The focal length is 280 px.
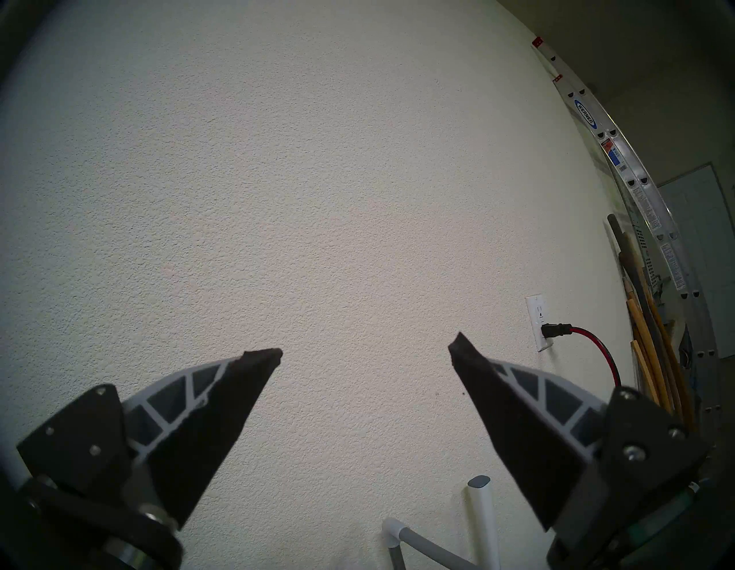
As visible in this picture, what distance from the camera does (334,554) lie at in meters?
0.249

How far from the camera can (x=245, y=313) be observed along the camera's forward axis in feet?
0.909

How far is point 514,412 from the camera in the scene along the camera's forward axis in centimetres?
7.3

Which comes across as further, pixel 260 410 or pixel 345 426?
pixel 345 426

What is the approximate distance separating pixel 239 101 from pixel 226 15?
0.652ft

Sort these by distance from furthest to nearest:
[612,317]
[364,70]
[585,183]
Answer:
[585,183] → [612,317] → [364,70]

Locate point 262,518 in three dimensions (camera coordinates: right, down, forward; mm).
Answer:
(-97, 230, 230)

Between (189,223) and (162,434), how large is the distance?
26.7cm

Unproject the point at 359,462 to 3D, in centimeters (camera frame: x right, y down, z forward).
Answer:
(-0.5, 20.4, 29.4)

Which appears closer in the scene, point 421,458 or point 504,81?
point 421,458

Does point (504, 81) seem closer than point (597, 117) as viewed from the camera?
Yes

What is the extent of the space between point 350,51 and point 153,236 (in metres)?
0.481

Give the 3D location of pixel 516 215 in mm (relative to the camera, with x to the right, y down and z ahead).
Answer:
(353, -148, 620)

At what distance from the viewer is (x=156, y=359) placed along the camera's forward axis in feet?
0.742

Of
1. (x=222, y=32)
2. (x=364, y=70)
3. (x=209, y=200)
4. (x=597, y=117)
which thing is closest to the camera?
(x=209, y=200)

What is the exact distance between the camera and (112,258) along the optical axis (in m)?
0.225

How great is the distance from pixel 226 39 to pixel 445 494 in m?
0.715

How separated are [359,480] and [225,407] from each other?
0.282 meters

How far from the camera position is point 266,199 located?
320 millimetres

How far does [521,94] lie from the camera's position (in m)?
0.925

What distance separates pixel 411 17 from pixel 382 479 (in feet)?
3.342

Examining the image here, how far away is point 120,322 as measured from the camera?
0.714 ft

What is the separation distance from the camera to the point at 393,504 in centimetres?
29.9
